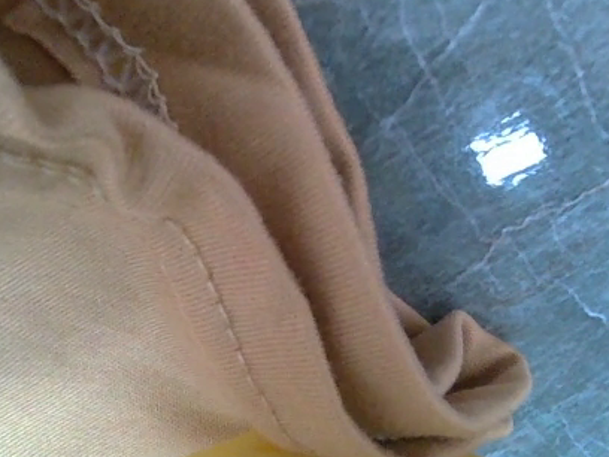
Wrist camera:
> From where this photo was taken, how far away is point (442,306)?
Roughly 8.3 cm.
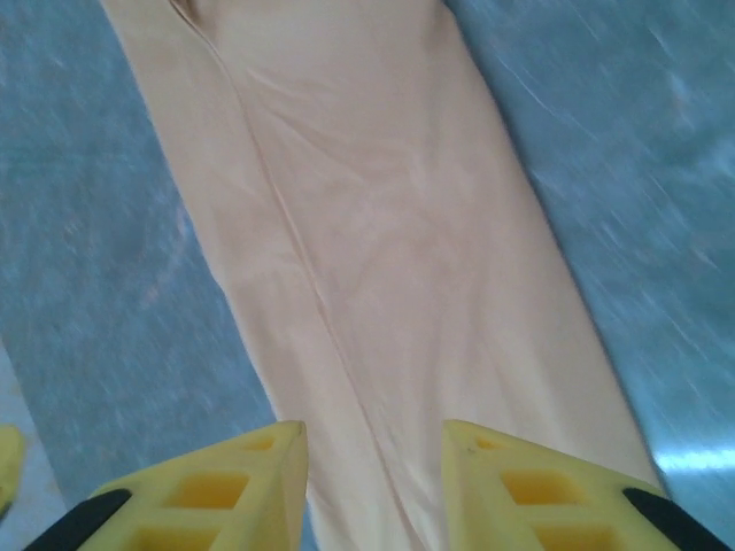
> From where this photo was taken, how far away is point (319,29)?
Roughly 22.5 cm.
